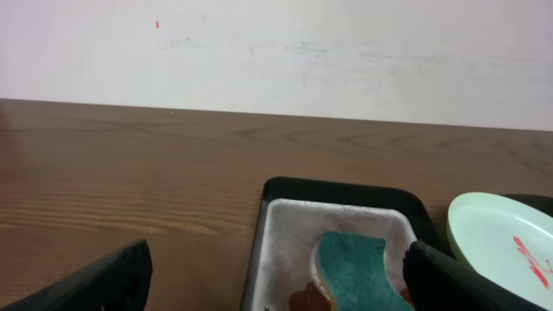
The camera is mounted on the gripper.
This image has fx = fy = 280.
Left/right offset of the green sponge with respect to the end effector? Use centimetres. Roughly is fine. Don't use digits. seven centimetres to the right
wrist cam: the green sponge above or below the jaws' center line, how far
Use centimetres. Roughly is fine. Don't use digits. thirteen centimetres down
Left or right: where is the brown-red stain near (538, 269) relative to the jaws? right
